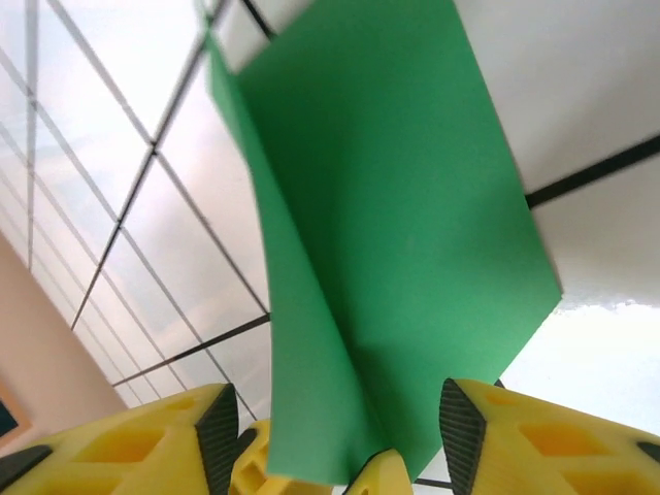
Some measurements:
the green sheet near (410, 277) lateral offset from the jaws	right 0.9 inches
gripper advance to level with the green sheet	1.8 inches
